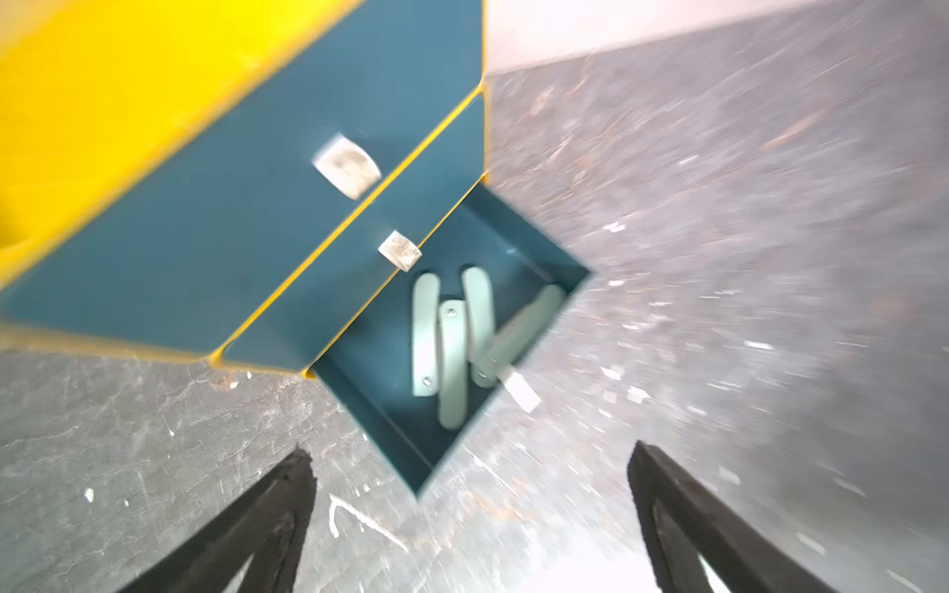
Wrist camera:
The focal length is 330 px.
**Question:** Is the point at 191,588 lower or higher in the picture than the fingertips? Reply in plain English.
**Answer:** The point at 191,588 is lower in the picture.

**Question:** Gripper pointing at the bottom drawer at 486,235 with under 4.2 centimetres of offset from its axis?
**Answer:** Yep.

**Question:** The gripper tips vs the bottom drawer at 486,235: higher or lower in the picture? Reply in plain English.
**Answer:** The gripper tips are lower in the picture.

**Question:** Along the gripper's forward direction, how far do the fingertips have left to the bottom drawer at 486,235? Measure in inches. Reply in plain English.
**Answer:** Counting only the direction the gripper points, the bottom drawer at 486,235 is ahead of the jaw tips by 9.3 inches.

